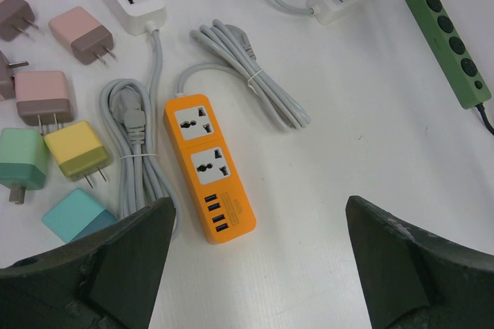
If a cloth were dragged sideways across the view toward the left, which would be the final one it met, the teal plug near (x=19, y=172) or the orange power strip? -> The teal plug
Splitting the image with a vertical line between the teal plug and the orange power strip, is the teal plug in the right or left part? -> Left
